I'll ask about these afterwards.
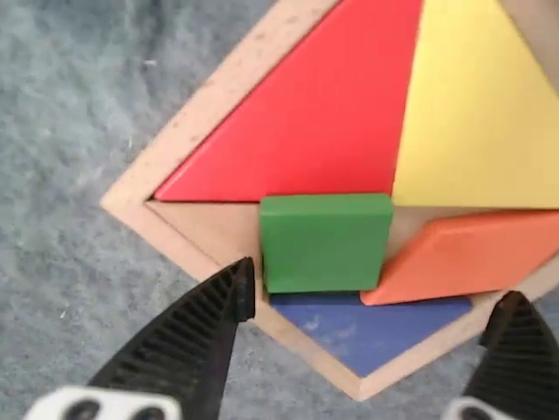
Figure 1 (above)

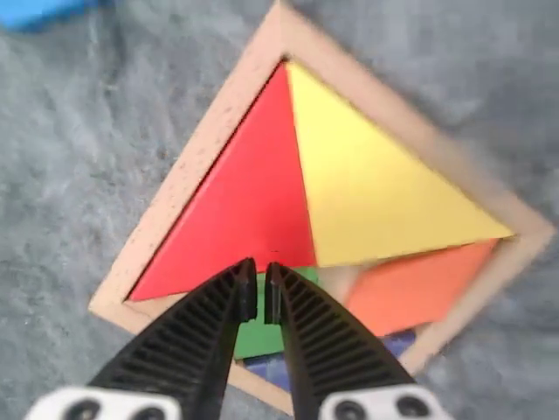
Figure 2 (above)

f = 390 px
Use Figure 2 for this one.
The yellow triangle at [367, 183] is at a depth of 135 millimeters.
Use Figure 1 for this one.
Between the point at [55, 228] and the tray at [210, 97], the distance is 71 millimeters.
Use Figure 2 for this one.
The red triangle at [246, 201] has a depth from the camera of 136 millimeters.
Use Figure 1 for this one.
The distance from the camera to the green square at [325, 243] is 121 millimeters.
